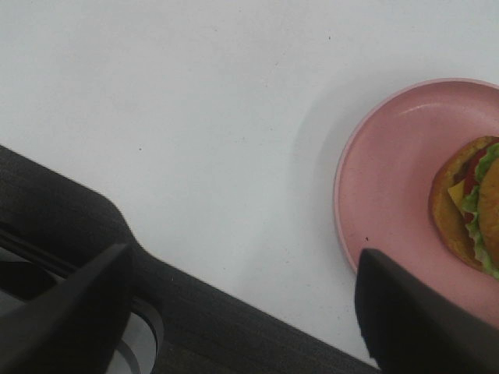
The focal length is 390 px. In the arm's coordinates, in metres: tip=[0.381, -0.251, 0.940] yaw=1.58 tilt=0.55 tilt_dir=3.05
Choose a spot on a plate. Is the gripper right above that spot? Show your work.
Plate: pixel (398, 179)
Going straight down, the gripper lands at: (229, 255)
Offset right in the image ≈ 0.138 m
Offset up in the image ≈ 0.060 m
Image right, in the arm's axes = (cos(yaw), sin(yaw)) = (cos(1.58), sin(1.58)) = (-0.009, 1.000)
Image up, in the arm's axes = (-sin(yaw), cos(yaw)) = (-1.000, -0.009)
Move = offset right · image right + offset up · image up = 0.138 · (-0.009, 1.000) + 0.060 · (-1.000, -0.009) = (-0.061, 0.137) m
Target = tip + move = (0.381, -0.251) + (-0.061, 0.137) = (0.320, -0.114) m
Distance to move = √((-0.061)² + 0.137²) = 0.150 m
Lined up (within 0.02 m)? 0.150 ≥ 0.02, so no
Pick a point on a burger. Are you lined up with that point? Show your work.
Burger: pixel (472, 206)
Going straight down, the gripper lands at: (229, 255)
Offset right in the image ≈ 0.167 m
Offset up in the image ≈ 0.034 m
Image right, in the arm's axes = (cos(yaw), sin(yaw)) = (cos(1.58), sin(1.58)) = (-0.009, 1.000)
Image up, in the arm's axes = (-sin(yaw), cos(yaw)) = (-1.000, -0.009)
Move = offset right · image right + offset up · image up = 0.167 · (-0.009, 1.000) + 0.034 · (-1.000, -0.009) = (-0.036, 0.167) m
Target = tip + move = (0.381, -0.251) + (-0.036, 0.167) = (0.345, -0.084) m
Distance to move = √((-0.036)² + 0.167²) = 0.171 m
Lined up (within 0.02 m)? 0.171 ≥ 0.02, so no
